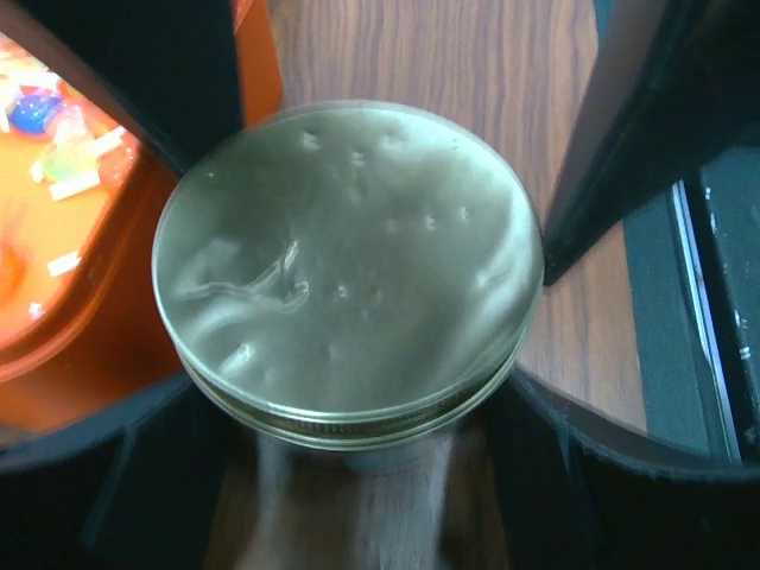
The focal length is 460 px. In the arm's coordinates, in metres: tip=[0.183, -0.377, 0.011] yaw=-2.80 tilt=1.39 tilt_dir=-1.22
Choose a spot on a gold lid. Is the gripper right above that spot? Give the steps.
Gold lid: pixel (344, 261)
Spot straight below the gripper: (362, 365)
Error right in the picture: about 0.001 m
Error up in the picture: about -0.003 m
Picture right, in the arm's axes = (cos(yaw), sin(yaw)) = (cos(-2.80), sin(-2.80)) = (-0.942, -0.335)
Picture up, in the arm's axes = (-sin(yaw), cos(yaw)) = (0.335, -0.942)
Move = error right * picture right + error up * picture up = 0.001 * (-0.942, -0.335) + (-0.003) * (0.335, -0.942) = (-0.002, 0.002) m
Goal = tip + move = (0.183, -0.377) + (-0.002, 0.002) = (0.181, -0.375) m
Distance to move = sqrt((-0.002)^2 + 0.002^2) = 0.003 m
Lined up (within 0.02 m)? 0.003 < 0.02, so yes
